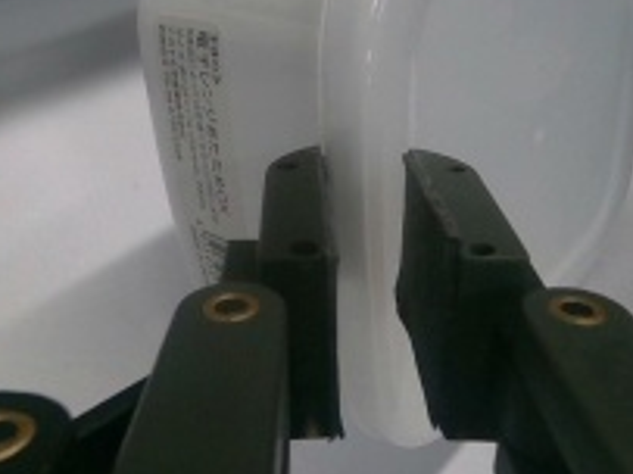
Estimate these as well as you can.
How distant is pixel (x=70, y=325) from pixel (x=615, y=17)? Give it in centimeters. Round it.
about 16cm
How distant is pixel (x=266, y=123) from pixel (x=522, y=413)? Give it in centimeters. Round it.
about 8cm
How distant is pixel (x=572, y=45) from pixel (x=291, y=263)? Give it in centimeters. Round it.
about 12cm
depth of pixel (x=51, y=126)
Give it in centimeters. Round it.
about 20cm
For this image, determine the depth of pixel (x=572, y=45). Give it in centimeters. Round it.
about 17cm
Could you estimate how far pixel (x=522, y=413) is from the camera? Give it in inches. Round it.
about 3in
